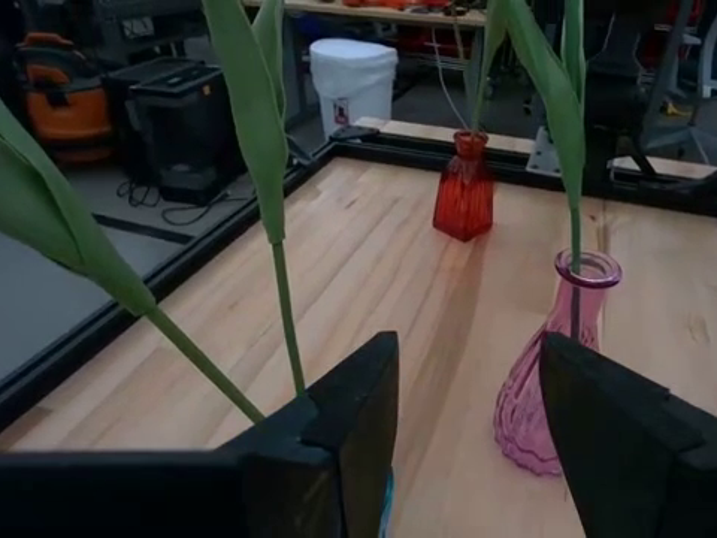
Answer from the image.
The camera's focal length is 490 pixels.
What forward advance puts the fingertips level with the purple vase seen at (522, 432)? A rough figure will do. 16 cm
What planar nudge makes the fingers point straight at the purple vase seen at (522, 432)? A rough figure will do. right: 5 cm, down: 15 cm
